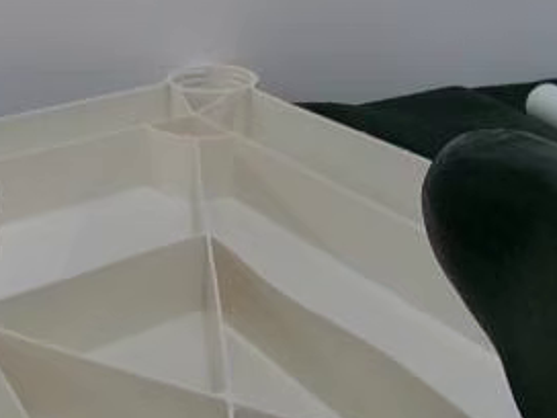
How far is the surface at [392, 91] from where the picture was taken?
538 mm
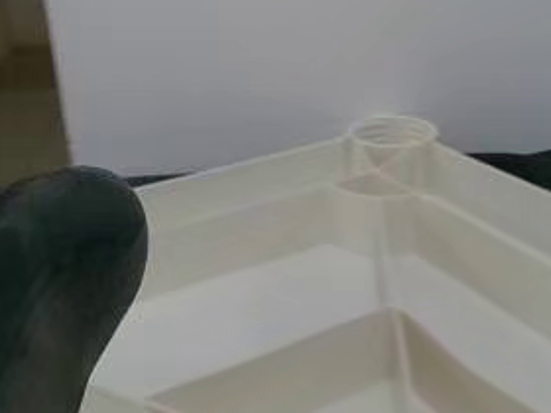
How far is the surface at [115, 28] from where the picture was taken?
443 mm
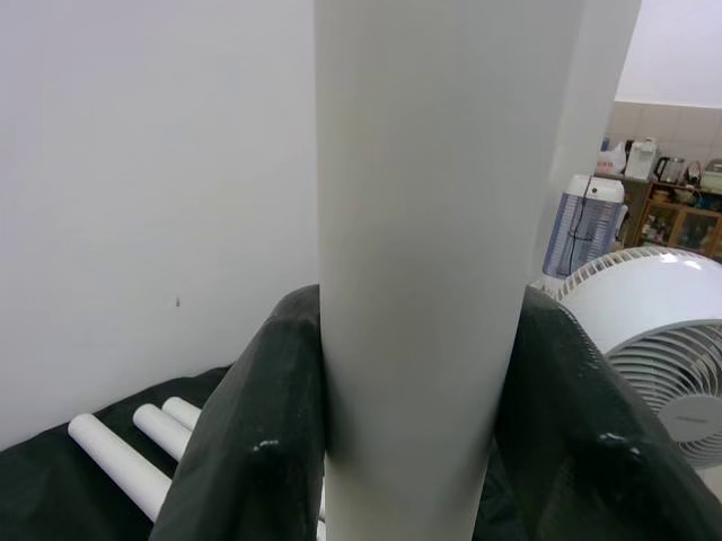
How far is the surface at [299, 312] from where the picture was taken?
74 mm
